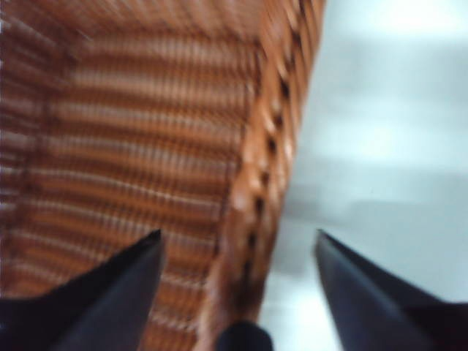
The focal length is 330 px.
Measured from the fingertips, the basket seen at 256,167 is 3.3 centimetres away.
